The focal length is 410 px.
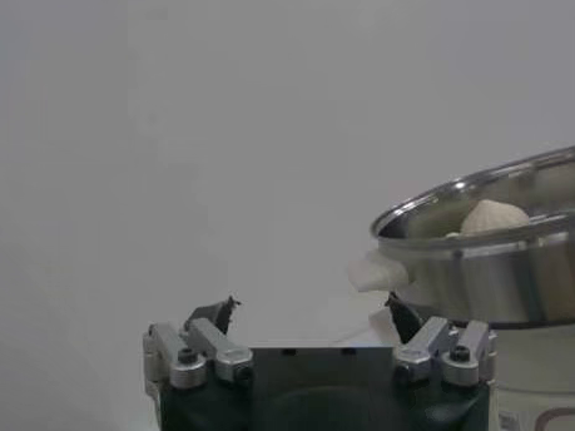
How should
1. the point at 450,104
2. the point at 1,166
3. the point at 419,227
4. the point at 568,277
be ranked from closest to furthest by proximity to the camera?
the point at 568,277, the point at 419,227, the point at 1,166, the point at 450,104

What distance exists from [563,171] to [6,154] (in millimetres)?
738

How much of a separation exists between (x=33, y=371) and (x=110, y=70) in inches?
18.73

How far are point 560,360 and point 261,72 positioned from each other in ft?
1.79

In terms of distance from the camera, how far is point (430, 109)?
0.70 metres

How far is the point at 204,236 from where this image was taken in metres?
0.66

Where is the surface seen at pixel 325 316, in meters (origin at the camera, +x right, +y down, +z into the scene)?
(0.065, 0.172, 0.708)

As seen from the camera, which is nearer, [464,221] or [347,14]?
[464,221]

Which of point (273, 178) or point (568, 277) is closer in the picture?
point (568, 277)

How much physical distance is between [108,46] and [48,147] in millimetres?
174

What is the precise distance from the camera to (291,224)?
685 millimetres

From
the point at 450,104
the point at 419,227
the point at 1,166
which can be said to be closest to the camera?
the point at 419,227

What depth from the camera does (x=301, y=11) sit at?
0.65 m

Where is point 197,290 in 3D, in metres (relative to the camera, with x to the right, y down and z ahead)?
(-0.146, 0.120, 0.670)

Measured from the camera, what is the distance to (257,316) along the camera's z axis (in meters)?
0.69

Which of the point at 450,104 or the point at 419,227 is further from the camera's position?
the point at 450,104

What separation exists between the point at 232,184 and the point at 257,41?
22.9cm

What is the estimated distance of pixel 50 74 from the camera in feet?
1.98

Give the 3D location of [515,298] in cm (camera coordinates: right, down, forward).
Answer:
(16.2, 5.9, 29.0)

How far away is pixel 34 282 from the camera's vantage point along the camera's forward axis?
625mm

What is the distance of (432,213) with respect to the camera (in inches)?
19.16

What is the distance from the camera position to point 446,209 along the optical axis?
0.49 meters

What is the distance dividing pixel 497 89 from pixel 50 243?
30.43 inches
